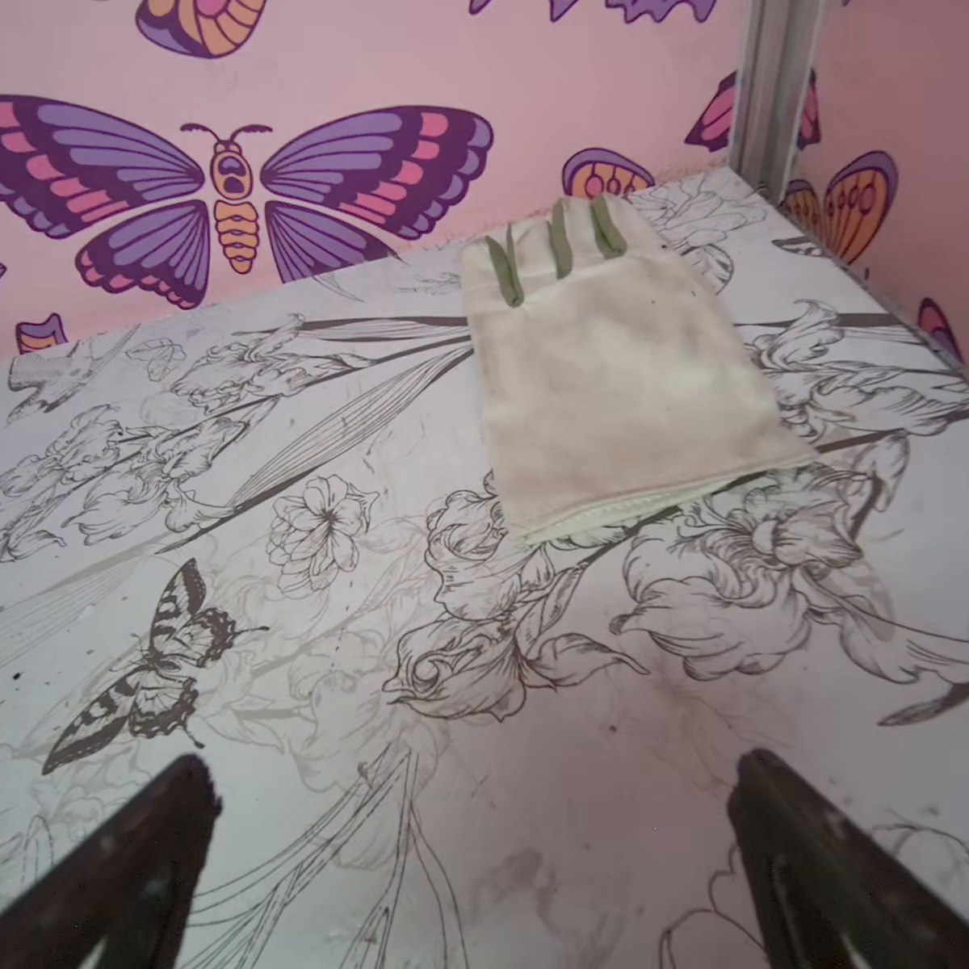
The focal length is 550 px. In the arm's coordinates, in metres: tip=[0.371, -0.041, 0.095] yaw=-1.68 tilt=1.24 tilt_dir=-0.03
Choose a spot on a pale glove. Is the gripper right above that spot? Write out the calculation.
Pale glove: pixel (618, 385)
Spot straight below the gripper: (536, 886)
Error right in the image ≈ 0.055 m
Error up in the image ≈ 0.188 m
Image right, in the arm's axes = (cos(yaw), sin(yaw)) = (cos(-1.68), sin(-1.68)) = (-0.109, -0.994)
Image up, in the arm's axes = (-sin(yaw), cos(yaw)) = (0.994, -0.109)
Move = error right × image right + error up × image up = 0.055 × (-0.109, -0.994) + 0.188 × (0.994, -0.109) = (0.181, -0.075) m
Goal = tip + move = (0.371, -0.041) + (0.181, -0.075) = (0.552, -0.116) m
Length of the move = √(0.181² + (-0.075)²) = 0.196 m
Lined up (within 0.02 m)? 0.196 ≥ 0.02, so no
